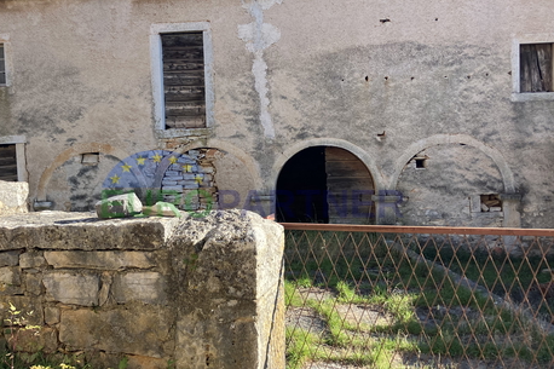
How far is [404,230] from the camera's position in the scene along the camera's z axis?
3228 millimetres

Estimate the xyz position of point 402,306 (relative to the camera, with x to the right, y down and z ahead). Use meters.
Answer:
(1.37, 1.35, 5.65)

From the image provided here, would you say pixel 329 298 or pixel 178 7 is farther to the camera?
pixel 178 7

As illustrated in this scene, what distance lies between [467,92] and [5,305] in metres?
8.39

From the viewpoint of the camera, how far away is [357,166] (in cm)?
966

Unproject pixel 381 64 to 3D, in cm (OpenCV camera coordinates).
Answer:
(189, -217, 928)

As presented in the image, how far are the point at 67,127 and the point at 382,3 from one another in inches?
247

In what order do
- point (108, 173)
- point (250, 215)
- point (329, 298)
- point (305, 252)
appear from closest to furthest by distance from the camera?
point (250, 215) < point (329, 298) < point (305, 252) < point (108, 173)

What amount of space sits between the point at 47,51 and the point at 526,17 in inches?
346

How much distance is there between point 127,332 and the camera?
110 inches

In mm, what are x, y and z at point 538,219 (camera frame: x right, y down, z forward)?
(4642, 623, 9235)

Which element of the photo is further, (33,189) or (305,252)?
(33,189)

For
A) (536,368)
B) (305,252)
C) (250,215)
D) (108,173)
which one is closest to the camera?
(250,215)

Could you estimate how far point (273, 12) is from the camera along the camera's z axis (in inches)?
365

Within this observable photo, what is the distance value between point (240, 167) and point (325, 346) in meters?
5.22

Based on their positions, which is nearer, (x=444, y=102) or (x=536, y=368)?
(x=536, y=368)

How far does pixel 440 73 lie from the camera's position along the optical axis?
9.24m

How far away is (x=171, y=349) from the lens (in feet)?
9.09

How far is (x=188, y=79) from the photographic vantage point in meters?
9.52

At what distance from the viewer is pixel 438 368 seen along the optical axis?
12.9ft

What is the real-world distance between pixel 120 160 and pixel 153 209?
268 inches

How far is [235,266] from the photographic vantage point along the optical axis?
268 cm

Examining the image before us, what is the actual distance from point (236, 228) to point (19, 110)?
834 cm
